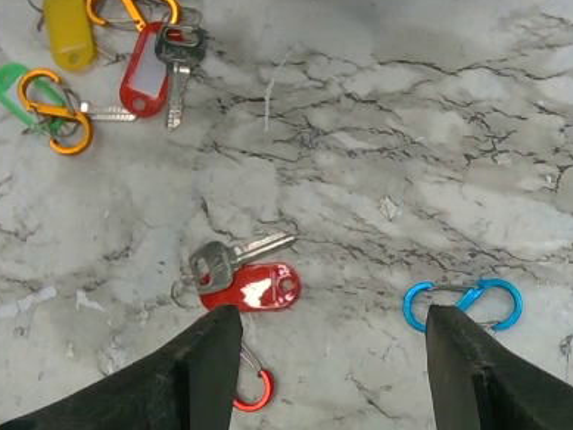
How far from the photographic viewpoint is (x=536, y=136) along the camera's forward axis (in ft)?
0.829

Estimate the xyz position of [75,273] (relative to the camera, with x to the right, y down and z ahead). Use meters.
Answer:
(-0.105, 0.030, 0.305)

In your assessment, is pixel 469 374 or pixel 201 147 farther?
pixel 201 147

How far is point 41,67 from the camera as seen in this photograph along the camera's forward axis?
32.7cm

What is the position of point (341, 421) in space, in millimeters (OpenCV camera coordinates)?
(25, 94, 258)

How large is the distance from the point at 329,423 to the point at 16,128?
223 mm

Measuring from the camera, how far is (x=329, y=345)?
0.868 ft

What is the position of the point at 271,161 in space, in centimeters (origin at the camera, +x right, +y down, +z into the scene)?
(-0.7, -2.6, 28.5)

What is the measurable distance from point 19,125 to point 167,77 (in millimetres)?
86

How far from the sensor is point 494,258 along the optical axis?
0.820 feet

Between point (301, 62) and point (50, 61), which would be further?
point (50, 61)

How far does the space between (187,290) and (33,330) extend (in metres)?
0.085

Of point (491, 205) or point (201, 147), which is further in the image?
point (201, 147)

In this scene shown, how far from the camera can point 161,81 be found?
0.304 meters

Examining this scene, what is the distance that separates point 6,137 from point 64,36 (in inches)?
2.43

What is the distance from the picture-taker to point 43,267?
31.0 centimetres

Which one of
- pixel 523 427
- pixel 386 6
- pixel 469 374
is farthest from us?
pixel 386 6

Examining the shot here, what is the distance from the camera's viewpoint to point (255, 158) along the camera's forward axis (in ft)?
0.943

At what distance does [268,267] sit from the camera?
0.903 ft

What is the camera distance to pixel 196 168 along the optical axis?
29.5cm

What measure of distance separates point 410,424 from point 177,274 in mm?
131

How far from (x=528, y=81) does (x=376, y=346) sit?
140 millimetres

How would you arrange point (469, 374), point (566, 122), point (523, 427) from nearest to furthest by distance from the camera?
point (523, 427) → point (469, 374) → point (566, 122)
